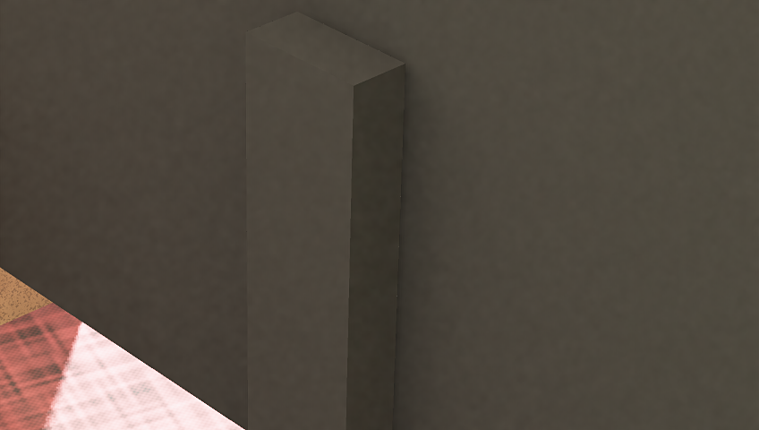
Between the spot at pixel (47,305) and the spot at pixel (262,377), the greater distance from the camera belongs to the spot at pixel (47,305).
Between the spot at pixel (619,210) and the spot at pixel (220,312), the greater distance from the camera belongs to the spot at pixel (220,312).
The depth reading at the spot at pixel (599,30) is 68.6 cm.
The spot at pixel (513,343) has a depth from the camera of 77.0 cm.
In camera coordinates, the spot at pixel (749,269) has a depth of 67.5 cm.
